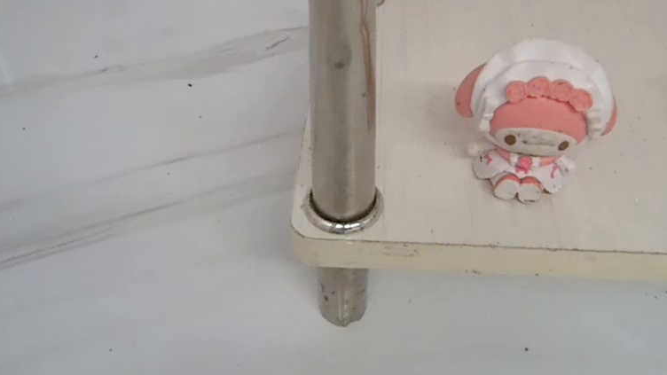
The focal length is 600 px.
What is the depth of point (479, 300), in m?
0.286
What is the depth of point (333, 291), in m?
0.260
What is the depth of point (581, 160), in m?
0.262
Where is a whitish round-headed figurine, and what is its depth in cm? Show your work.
Location: (537, 101)
Endpoints: (474, 171), (589, 56)
Apparent span = √((589 - 474)² + (171 - 56)²) = 163 px
Real span ≈ 6.3 cm
Depth = focal length × real span / apparent span = 600 × 6.3 / 163 = 23.2 cm
